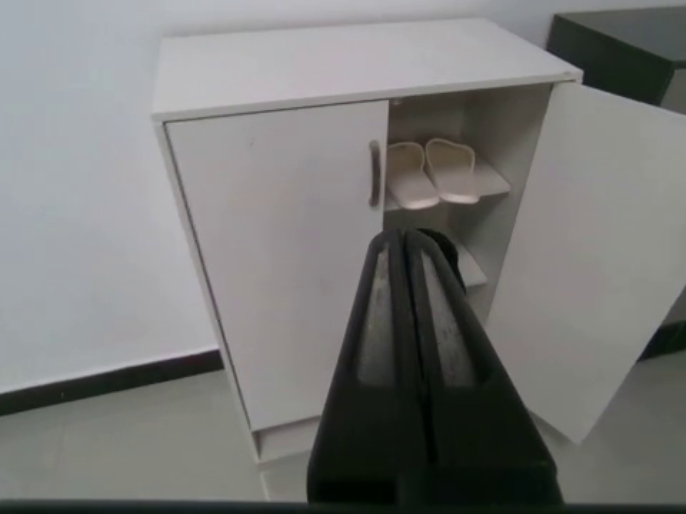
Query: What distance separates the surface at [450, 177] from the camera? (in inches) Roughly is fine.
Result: About 28 in.
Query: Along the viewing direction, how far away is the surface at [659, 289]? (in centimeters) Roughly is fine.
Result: About 57 cm from the camera.
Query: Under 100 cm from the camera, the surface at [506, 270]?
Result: yes
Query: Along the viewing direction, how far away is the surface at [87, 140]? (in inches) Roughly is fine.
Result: Roughly 28 in from the viewpoint.
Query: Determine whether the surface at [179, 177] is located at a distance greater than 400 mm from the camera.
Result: yes
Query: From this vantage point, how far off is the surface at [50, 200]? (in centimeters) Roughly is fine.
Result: Depth: 76 cm.
